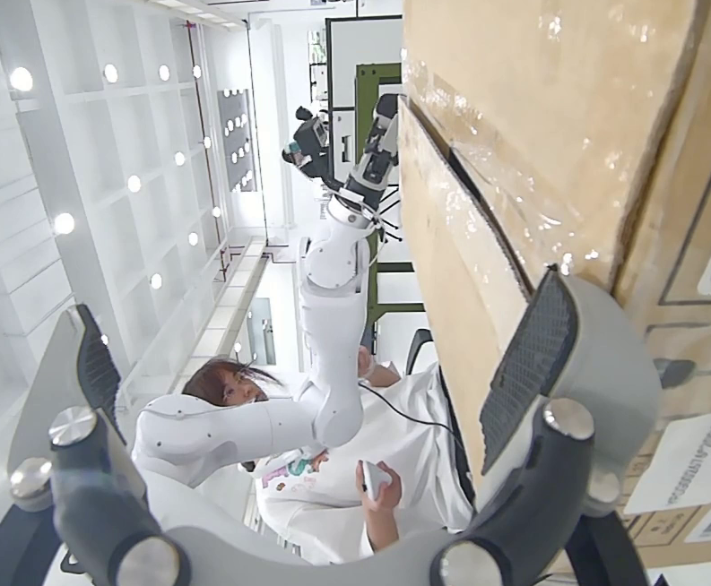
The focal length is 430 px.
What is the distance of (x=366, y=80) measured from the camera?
993mm

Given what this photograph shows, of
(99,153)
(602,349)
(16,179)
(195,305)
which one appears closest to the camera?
(602,349)

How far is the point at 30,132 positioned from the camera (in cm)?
456.6

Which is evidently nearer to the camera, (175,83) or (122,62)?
(122,62)

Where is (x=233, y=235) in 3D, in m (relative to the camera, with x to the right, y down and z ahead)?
(-2.288, -1.064, 7.659)

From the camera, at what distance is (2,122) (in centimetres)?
395.9

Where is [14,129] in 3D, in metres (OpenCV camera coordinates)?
(-3.616, -1.728, 4.107)

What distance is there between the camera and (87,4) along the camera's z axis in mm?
4978

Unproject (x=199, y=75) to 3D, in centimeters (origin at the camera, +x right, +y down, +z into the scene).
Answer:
(-282.6, -388.5, 725.7)

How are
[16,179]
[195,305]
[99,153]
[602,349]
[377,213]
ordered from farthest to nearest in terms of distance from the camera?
1. [195,305]
2. [99,153]
3. [16,179]
4. [377,213]
5. [602,349]

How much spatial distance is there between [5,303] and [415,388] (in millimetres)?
4789

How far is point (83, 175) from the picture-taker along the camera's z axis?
492.3 centimetres

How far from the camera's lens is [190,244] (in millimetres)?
7003

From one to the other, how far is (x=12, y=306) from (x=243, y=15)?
5804mm

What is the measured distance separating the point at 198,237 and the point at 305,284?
23.489ft

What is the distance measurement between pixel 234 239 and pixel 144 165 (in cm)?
203.9

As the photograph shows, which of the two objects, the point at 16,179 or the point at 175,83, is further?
the point at 175,83

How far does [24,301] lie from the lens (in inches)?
163.88

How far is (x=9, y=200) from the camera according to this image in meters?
4.032

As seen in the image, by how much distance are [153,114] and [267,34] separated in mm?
2299

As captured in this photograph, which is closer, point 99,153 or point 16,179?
point 16,179

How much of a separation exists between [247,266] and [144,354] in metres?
2.232

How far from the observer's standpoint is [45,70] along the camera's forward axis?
4364 mm
